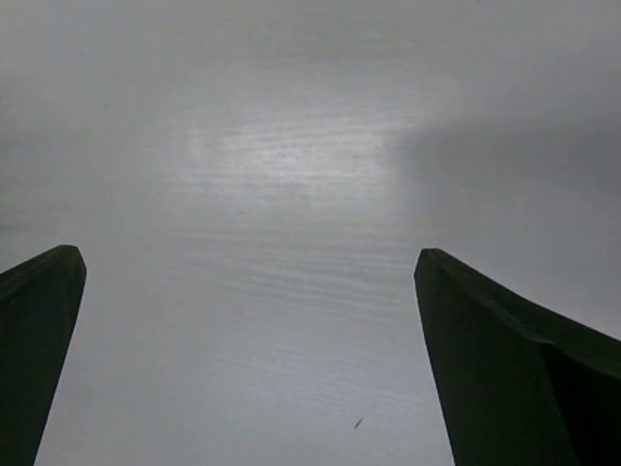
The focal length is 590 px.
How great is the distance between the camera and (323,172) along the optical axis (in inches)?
11.49

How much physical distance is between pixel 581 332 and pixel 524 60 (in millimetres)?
182

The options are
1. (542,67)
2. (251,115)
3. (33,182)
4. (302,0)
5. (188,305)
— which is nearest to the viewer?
(542,67)

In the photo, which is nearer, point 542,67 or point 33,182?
point 542,67

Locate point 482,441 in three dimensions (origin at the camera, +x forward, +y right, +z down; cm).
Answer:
(10.9, 3.0, 3.7)

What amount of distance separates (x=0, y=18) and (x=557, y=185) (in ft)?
1.111

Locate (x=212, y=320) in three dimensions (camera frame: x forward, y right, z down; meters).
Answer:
(0.336, -0.056, 0.049)

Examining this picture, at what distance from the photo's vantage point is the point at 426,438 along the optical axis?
0.302 meters

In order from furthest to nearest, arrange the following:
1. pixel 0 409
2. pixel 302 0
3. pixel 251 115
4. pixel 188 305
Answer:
1. pixel 188 305
2. pixel 251 115
3. pixel 302 0
4. pixel 0 409

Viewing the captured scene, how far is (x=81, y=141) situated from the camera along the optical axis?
34.6 cm

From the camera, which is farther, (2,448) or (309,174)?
(309,174)

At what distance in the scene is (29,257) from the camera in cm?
38.3

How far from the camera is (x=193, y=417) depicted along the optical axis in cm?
35.6

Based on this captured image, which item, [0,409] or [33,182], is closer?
[0,409]

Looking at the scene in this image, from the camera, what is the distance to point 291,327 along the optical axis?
0.317m

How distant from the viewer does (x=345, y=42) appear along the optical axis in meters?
0.274

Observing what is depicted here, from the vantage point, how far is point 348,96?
10.97 inches

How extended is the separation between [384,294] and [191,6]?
0.590 ft

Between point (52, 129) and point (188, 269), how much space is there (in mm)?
127

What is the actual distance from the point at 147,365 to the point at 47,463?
13.3 cm

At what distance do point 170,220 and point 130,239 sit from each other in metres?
0.033

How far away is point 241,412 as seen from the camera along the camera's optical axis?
0.342 meters

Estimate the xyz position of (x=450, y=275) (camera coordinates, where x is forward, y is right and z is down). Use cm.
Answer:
(12.6, 2.9, 0.9)
